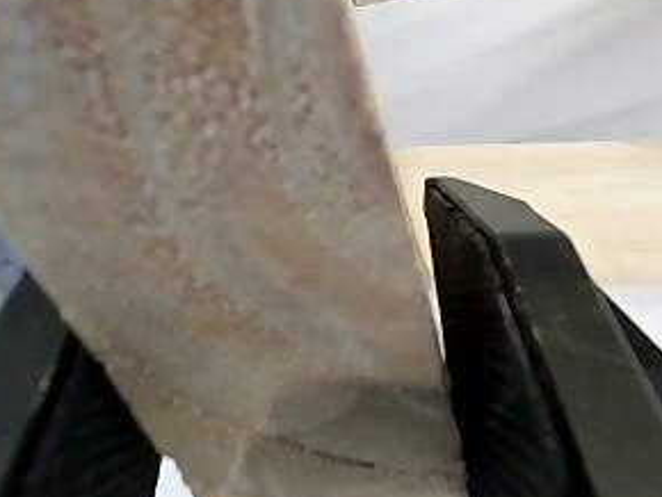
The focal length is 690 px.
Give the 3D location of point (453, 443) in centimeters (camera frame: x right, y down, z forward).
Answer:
(1.2, 2.0, 7.6)

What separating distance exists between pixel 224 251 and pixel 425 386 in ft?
0.082

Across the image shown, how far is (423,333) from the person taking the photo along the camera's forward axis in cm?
6.8

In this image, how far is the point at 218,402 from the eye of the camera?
6.9cm

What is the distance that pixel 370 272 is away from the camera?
64 millimetres

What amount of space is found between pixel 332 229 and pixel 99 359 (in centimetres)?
2.5

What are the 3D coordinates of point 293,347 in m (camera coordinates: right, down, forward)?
(-0.004, 0.009, 0.067)

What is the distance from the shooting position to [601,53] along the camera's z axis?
24.6 centimetres

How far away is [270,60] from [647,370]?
4.2 centimetres

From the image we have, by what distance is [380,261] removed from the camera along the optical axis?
0.208 ft

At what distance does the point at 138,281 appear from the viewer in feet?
0.200

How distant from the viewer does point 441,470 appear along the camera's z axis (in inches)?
3.06

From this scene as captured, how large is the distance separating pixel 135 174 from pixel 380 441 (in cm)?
3.7

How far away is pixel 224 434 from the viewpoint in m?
0.073

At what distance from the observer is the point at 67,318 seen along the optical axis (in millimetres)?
63

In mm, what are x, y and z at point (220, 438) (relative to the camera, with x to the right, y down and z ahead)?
(-11, 19, 73)

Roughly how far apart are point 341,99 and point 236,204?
0.013 meters
